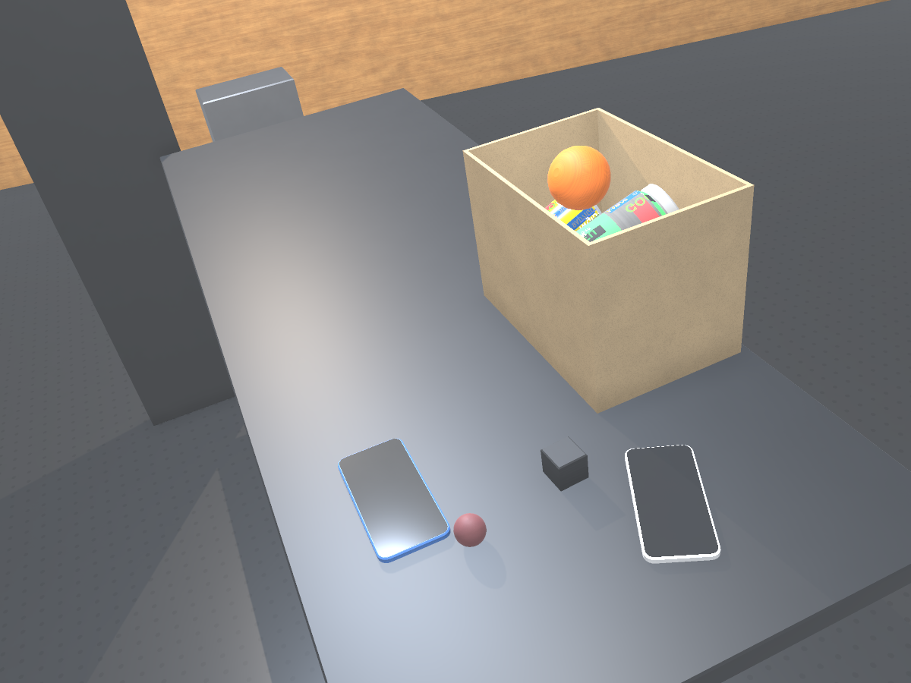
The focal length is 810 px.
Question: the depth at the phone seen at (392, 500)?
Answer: around 84.2 centimetres

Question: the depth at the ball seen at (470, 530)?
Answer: around 77.0 centimetres

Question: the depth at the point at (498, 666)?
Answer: around 68.2 centimetres

